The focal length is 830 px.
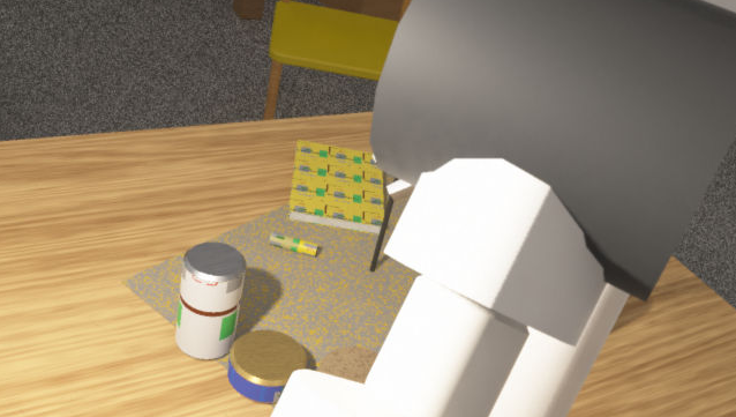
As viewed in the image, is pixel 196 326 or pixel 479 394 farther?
pixel 196 326

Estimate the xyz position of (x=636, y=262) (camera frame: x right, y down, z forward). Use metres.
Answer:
(0.078, 0.016, 0.240)

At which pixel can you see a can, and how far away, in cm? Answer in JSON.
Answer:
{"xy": [209, 299], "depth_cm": 86.6}

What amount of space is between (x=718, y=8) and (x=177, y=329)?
0.77 metres

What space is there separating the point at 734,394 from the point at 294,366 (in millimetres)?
588

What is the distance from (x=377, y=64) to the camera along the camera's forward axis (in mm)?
2395

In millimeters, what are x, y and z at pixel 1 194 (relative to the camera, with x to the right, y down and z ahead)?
(-480, -18, 1087)

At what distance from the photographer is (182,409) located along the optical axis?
0.86 meters

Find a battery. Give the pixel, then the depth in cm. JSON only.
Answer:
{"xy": [293, 244], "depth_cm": 110.4}

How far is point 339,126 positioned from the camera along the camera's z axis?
56.43 inches

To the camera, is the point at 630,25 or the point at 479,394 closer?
the point at 630,25

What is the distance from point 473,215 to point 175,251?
86.9 cm

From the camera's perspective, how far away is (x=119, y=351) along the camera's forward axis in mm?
907

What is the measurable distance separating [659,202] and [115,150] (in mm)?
1101

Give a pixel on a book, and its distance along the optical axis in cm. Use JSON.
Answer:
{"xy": [336, 188], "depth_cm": 123.6}

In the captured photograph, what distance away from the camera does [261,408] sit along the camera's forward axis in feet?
2.90

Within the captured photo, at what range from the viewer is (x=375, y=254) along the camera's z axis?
1.10 m

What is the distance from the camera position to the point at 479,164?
0.820ft

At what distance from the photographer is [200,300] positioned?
86.8 cm

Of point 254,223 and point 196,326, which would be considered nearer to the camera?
point 196,326
